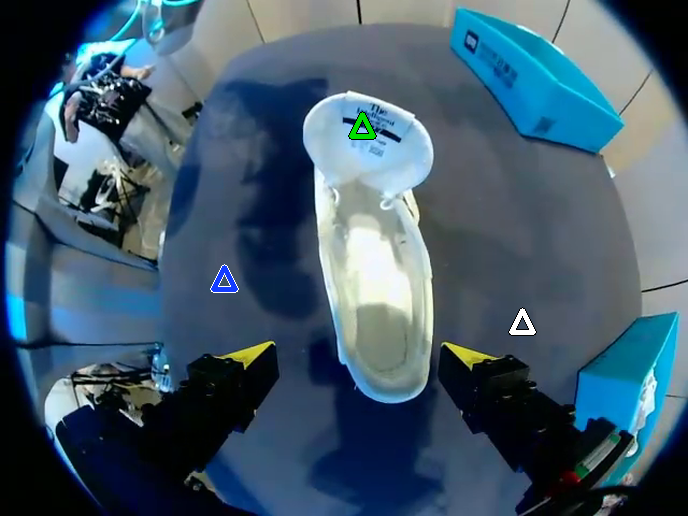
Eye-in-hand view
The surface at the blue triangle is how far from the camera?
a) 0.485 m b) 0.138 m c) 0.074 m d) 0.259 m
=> d
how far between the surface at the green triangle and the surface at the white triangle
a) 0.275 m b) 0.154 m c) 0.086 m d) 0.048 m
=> a
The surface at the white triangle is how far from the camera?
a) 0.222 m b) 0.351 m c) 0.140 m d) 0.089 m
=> a
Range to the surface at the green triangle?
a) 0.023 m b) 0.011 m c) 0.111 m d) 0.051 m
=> c
